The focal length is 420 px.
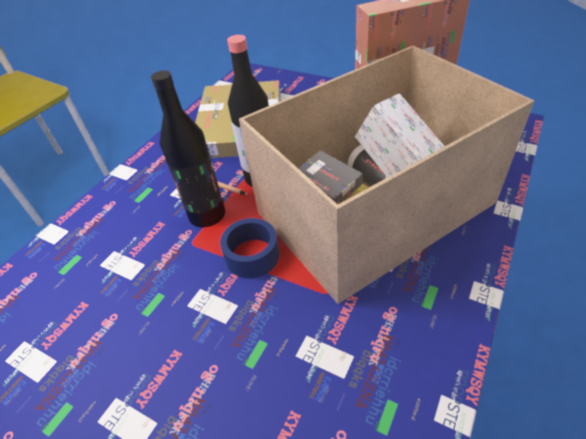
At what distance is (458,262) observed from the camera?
2.371 feet

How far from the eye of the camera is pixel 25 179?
6.957ft

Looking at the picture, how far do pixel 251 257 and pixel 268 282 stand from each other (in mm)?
57

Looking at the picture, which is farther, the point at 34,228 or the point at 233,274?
the point at 34,228

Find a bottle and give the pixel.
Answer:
(188, 157)

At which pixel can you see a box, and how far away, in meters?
[396, 135], 0.698 meters

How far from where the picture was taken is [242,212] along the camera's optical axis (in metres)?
0.848

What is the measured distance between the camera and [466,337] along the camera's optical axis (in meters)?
0.630

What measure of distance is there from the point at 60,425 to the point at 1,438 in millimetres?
81

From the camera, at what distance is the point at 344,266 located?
0.624 metres

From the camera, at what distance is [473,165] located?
66.4cm

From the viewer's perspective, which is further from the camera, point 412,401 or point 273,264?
point 273,264

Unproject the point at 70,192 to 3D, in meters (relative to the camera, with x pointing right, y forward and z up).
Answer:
(-1.062, 2.021, 0.129)

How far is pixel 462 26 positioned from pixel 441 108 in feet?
0.535

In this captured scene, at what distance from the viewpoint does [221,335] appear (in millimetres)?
666

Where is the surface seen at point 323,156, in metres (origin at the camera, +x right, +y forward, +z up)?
(0.053, 0.727, 0.108)

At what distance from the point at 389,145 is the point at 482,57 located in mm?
2275

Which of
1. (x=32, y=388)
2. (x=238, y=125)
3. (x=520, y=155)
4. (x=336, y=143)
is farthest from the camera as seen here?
(x=520, y=155)

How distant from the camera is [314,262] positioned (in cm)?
69.1
